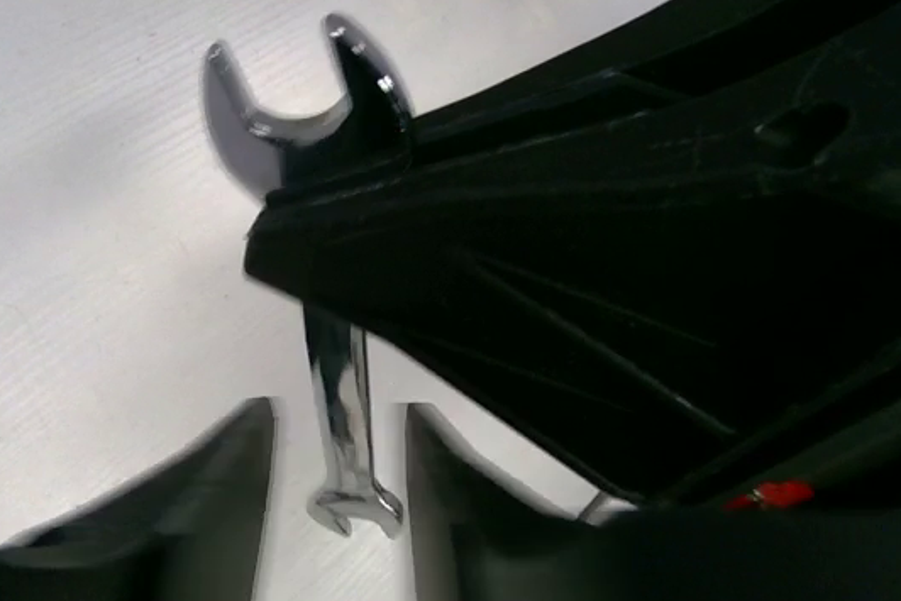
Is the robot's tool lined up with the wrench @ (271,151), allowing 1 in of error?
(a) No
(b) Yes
a
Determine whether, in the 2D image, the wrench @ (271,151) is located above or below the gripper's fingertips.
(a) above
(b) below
a
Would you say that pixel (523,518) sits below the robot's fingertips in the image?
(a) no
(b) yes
b
